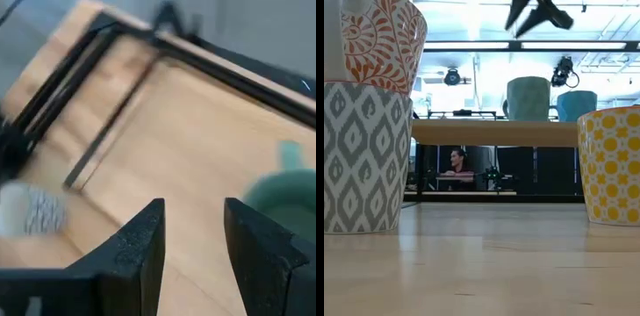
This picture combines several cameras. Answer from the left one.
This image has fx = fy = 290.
Under 0.4 meters from my fingertips to the green mug at (315, 216)?
yes
